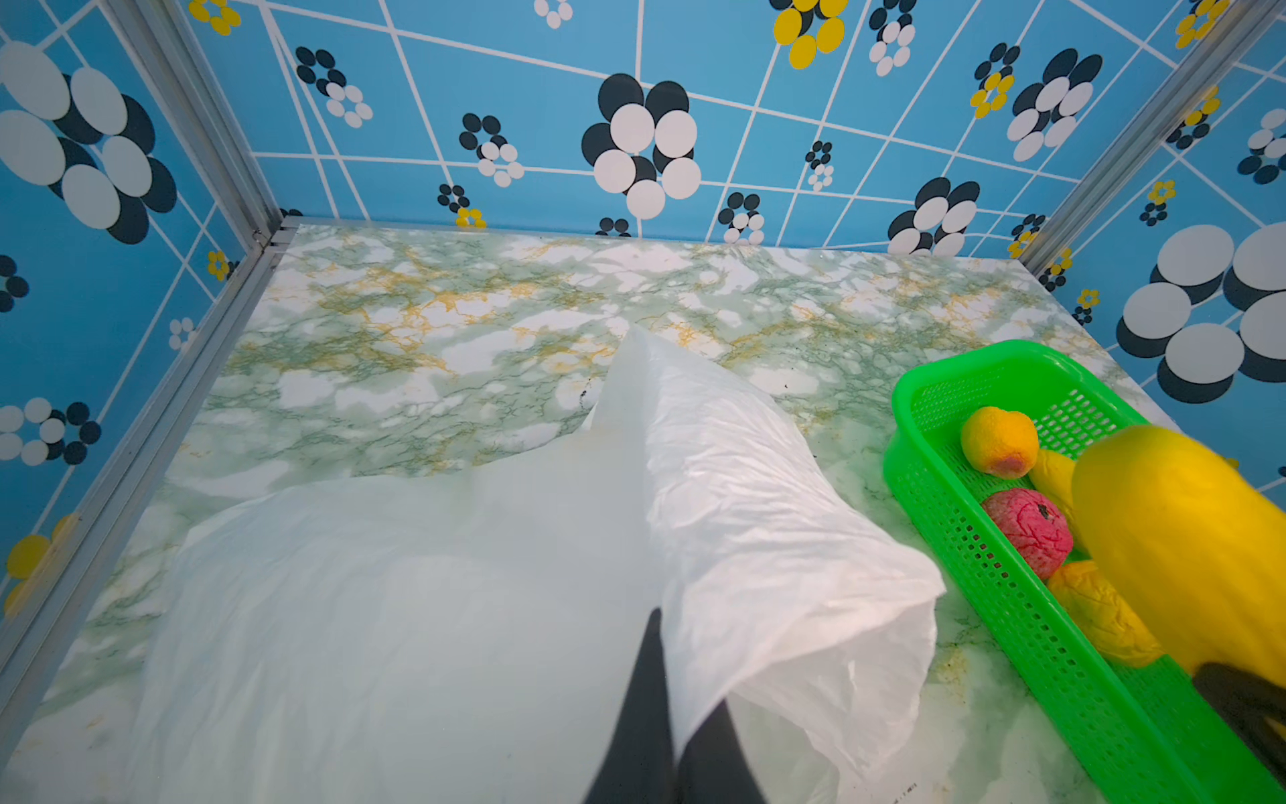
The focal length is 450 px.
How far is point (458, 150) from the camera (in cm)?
54.4
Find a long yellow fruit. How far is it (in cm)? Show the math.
Pixel: (1181, 534)
Opposite edges: (1179, 434), (1179, 663)
Size in pixels = 663 - 434 = 229 px
Real size ≈ 8.3 cm
Distance = focal length · real size / size in pixels = 450 · 8.3 / 229 = 16.3 cm
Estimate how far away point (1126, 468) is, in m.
0.158
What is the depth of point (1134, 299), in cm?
69.0
